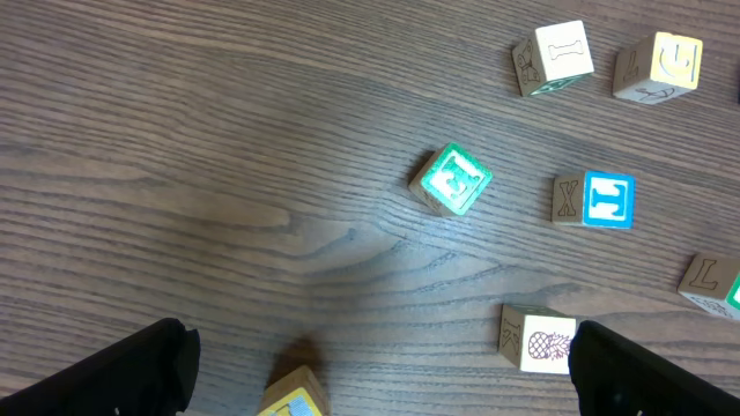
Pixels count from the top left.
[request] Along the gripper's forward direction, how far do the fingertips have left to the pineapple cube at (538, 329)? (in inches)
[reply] 3.3 in.
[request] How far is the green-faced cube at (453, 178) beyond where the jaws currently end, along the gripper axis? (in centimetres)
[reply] About 11.7 cm, forward only.
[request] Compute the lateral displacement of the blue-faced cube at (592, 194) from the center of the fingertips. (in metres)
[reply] Roughly 0.125 m to the right for the blue-faced cube at (592, 194).
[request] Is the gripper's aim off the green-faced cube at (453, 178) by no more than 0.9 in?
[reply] No.
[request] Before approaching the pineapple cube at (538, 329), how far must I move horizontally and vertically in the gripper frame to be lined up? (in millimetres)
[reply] Aligning the claw with the pineapple cube at (538, 329) in the gripper's own frame takes 91 mm to the right and 76 mm down.
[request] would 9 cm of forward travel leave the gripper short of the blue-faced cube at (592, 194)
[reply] Yes.
